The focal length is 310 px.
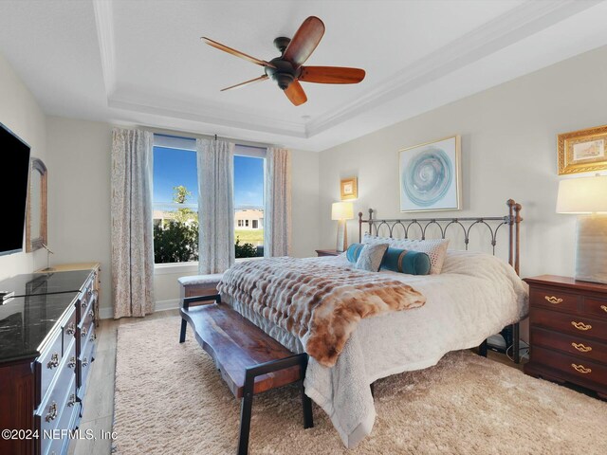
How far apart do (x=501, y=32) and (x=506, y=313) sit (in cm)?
229

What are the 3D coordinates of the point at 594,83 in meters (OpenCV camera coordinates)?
(2.32, -1.15, 2.46)

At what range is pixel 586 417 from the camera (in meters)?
1.93

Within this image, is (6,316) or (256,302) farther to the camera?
(256,302)

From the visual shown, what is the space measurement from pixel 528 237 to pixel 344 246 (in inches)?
101

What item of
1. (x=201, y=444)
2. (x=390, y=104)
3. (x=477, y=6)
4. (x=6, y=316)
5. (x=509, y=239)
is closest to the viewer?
(x=6, y=316)

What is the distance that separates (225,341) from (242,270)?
0.94 meters

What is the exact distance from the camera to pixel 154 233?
4.73 meters

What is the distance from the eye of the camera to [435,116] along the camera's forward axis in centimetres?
368

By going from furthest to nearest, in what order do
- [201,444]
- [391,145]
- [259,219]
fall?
[259,219], [391,145], [201,444]

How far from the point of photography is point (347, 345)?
1.74 m

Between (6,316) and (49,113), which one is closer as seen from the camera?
(6,316)

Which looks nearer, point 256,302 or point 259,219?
point 256,302

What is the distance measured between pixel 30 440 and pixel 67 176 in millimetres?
3890

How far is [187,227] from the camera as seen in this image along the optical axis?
4961 millimetres

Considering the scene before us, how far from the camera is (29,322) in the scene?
131 cm

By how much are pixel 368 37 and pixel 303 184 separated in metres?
3.31

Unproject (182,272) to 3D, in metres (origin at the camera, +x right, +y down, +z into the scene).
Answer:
(-1.85, 0.69, 4.73)

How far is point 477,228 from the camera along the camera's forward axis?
3297mm

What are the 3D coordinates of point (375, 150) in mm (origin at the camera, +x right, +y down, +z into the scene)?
(1071, -1156, 4609)

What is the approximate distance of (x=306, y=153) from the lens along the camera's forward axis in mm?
5852

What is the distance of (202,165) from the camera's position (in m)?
4.75

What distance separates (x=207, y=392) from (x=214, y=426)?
0.40 m
